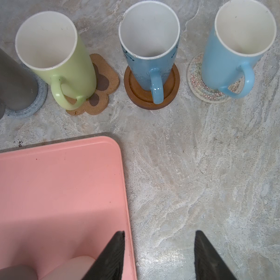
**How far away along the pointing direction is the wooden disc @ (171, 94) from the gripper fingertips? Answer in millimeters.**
~255 millimeters

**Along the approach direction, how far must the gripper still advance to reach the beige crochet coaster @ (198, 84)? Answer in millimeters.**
~270 millimeters

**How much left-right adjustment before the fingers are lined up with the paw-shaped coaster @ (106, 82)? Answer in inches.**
left 3.7 inches

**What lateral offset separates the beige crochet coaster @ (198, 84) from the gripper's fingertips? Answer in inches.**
right 3.4 inches

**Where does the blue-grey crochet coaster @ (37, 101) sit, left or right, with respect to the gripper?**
left

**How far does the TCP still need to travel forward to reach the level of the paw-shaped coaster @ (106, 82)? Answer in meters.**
~0.275 meters

